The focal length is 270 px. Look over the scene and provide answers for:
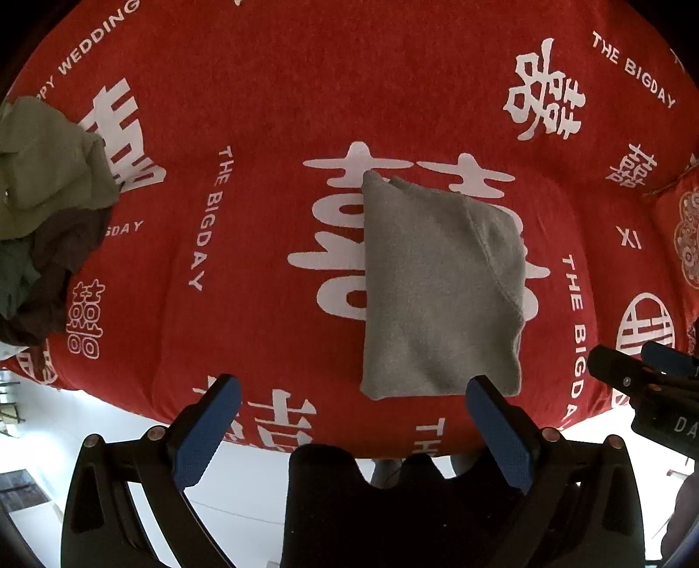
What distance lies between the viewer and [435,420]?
318mm

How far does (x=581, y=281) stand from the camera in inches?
13.52

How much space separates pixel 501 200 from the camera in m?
0.38

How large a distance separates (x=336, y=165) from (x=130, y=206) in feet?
1.54

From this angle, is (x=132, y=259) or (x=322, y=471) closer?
(x=322, y=471)

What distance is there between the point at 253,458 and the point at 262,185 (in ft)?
2.95

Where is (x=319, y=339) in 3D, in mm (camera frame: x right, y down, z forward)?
(-41, 52, 335)

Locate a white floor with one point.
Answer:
(88, 420)

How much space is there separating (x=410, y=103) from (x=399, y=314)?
0.32 m

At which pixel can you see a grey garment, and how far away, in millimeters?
(437, 288), 290 millimeters

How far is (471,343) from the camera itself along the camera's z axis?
28.1cm

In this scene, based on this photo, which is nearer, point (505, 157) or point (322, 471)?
point (322, 471)

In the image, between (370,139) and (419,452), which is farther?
(370,139)

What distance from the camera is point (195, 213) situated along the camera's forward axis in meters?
0.41

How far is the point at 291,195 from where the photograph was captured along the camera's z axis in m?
0.40

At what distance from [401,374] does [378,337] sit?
47 millimetres

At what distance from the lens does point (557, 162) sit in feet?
1.17

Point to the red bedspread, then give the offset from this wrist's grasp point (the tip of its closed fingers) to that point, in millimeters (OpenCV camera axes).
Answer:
[263, 109], offset (-142, -334, 205)

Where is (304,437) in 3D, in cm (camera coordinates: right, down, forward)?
(-6.6, 19.2, 33.3)

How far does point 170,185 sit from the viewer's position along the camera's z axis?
0.44m
